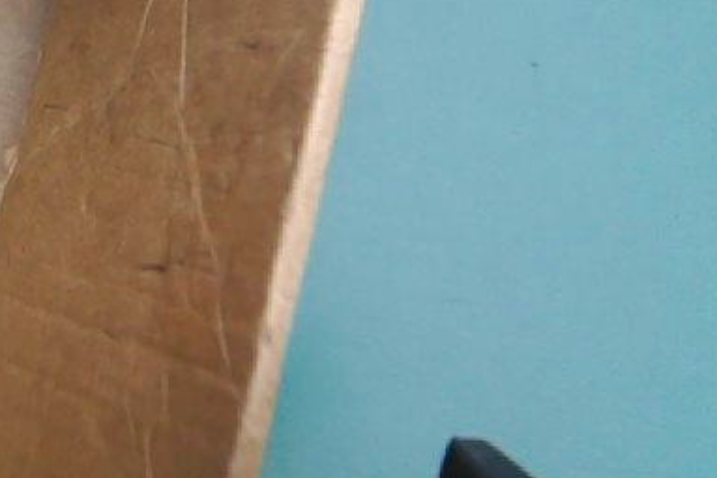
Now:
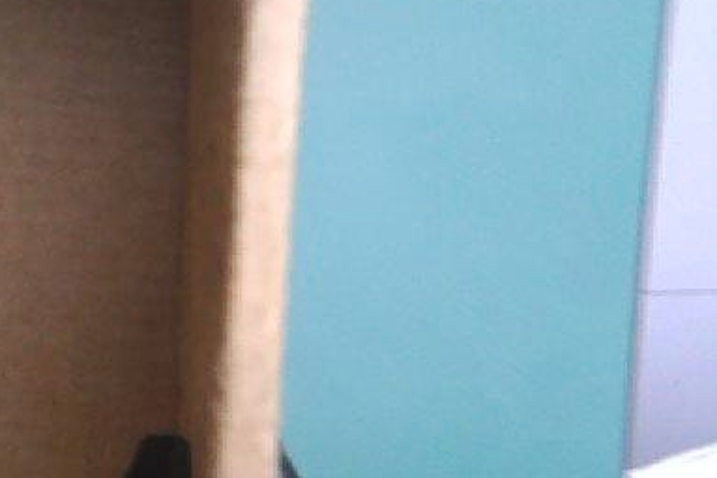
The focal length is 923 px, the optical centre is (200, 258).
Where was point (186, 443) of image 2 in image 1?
on the gripper
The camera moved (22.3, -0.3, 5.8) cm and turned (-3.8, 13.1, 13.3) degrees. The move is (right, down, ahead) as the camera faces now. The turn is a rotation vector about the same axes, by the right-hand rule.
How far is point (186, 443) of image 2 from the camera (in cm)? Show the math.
Same point in image 1: it moves with the camera, so can't triangulate
Depth by eye ≈ 11.5 cm
